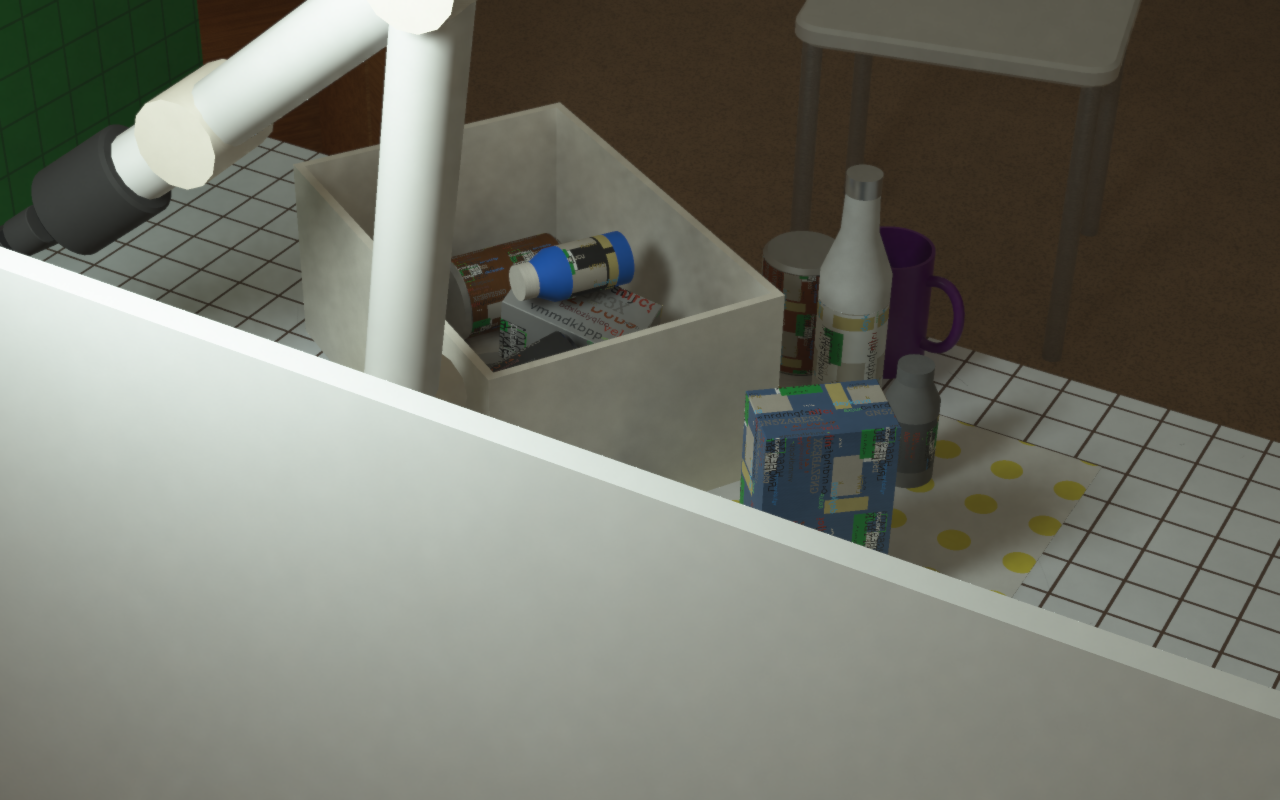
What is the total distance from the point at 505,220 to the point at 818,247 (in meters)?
0.305

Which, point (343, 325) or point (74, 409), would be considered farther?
point (343, 325)

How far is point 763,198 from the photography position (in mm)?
3526

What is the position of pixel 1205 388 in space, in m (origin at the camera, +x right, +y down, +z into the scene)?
(0.794, -0.016, 3.096)

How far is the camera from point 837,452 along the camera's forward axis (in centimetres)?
160.2

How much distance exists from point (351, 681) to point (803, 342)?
0.654 metres

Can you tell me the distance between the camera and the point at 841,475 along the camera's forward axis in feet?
5.299

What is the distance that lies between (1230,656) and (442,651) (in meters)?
0.639

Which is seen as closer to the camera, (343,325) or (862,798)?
(862,798)

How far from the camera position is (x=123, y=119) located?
7.320ft

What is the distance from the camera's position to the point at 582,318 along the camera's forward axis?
1.836 m

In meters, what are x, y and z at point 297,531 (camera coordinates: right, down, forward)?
(-0.212, 0.081, 1.363)

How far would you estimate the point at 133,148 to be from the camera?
161.9 cm

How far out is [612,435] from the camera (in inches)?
67.78

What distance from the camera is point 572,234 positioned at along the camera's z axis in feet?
6.705

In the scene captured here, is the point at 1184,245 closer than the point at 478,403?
No

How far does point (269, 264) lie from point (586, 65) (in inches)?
74.76

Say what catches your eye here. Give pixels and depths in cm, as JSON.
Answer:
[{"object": "box", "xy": [823, 458], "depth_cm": 160.3}]
